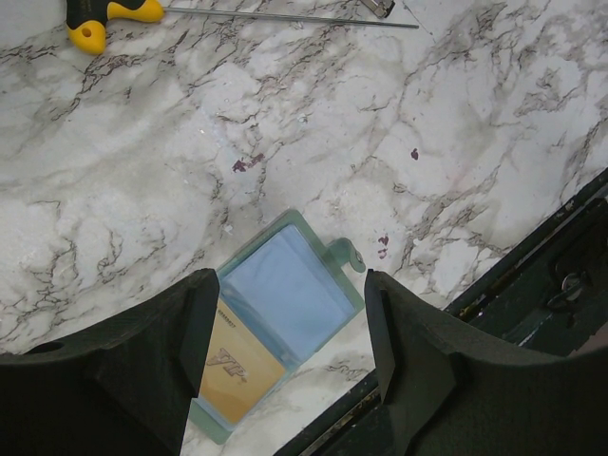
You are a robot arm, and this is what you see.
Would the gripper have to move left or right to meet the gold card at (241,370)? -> left
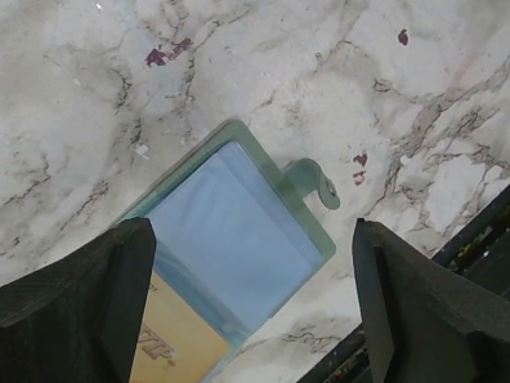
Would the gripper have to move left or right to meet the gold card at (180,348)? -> left
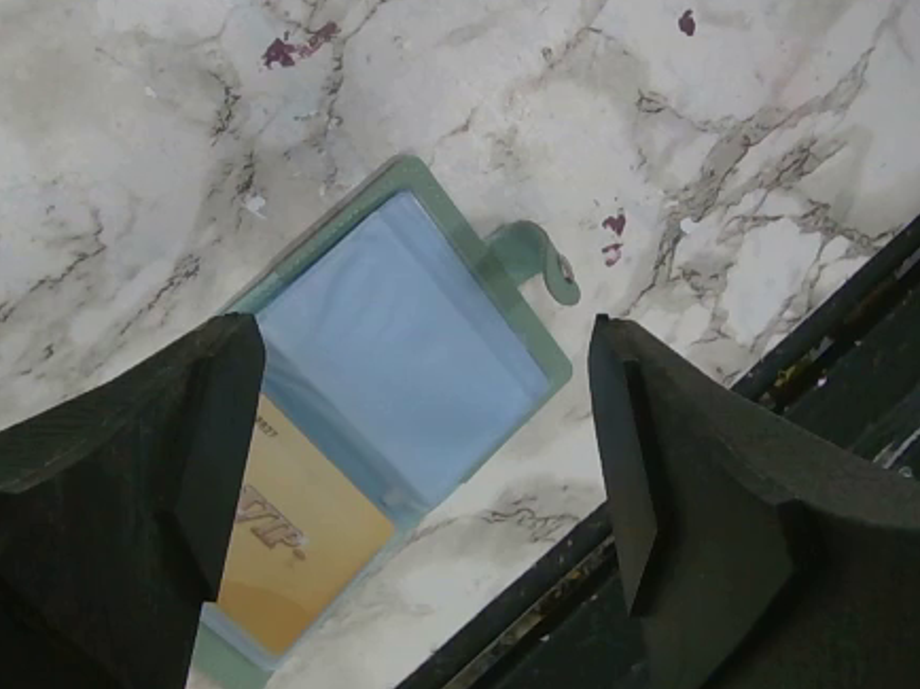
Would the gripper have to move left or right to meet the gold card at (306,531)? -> left
